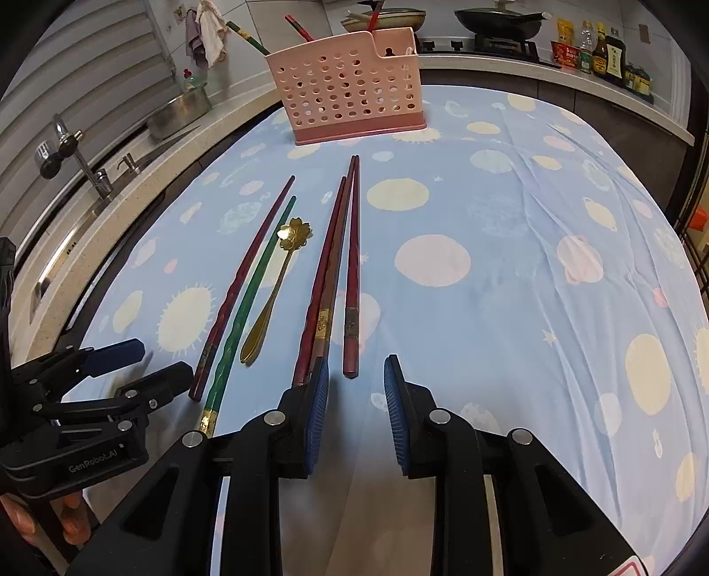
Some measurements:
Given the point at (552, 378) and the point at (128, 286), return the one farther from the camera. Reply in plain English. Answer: It's the point at (128, 286).
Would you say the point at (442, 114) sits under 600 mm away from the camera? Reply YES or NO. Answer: YES
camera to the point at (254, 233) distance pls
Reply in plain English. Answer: The point at (254, 233) sits about 229 mm away.
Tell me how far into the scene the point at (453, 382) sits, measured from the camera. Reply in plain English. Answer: Looks like 124 mm.
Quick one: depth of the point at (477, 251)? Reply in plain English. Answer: I'd estimate 166 mm.
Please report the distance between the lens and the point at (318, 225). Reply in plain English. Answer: Looks like 216 mm.
